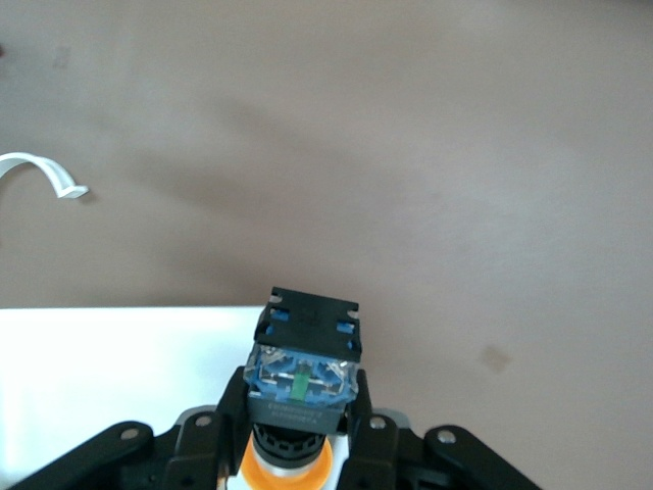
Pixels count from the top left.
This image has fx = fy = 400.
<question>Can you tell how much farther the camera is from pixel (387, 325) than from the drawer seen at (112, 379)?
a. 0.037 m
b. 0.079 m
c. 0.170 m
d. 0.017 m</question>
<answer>c</answer>
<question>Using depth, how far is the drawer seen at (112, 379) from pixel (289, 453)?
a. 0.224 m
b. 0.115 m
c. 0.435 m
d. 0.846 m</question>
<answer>a</answer>
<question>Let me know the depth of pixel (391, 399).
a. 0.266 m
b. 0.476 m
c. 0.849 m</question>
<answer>b</answer>
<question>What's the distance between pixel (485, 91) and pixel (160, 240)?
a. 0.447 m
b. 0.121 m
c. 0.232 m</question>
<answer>a</answer>
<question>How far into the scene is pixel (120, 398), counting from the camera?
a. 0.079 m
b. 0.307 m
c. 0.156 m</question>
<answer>b</answer>
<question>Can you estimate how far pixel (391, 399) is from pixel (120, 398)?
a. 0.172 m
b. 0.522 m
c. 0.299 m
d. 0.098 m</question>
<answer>c</answer>
